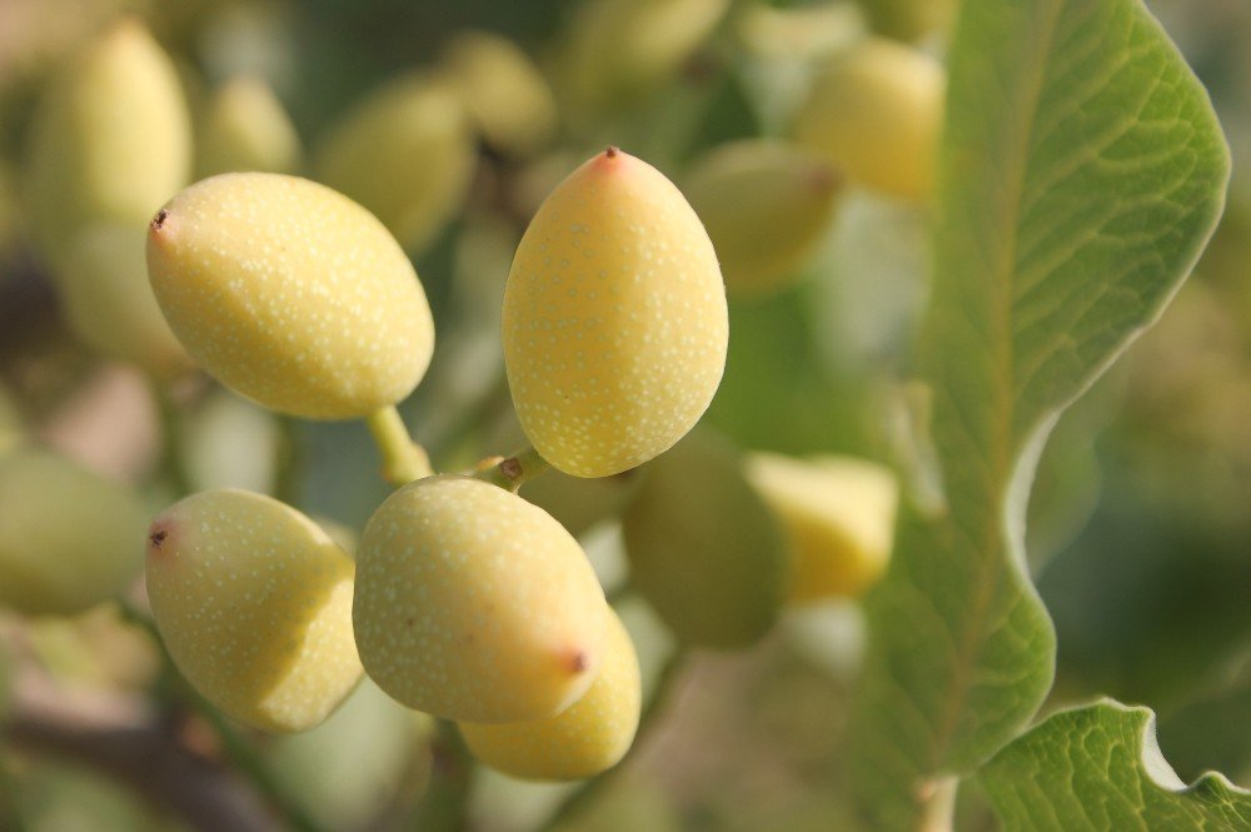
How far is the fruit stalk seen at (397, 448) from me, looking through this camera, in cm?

approx. 15.8 centimetres

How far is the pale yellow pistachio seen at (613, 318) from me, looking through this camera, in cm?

approx. 13.9 centimetres

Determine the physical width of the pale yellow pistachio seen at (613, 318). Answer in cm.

approx. 1.4 centimetres

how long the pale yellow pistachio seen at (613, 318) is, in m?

approx. 0.020 metres

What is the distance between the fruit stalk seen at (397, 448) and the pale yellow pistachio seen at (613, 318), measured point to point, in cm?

approx. 2.6 centimetres

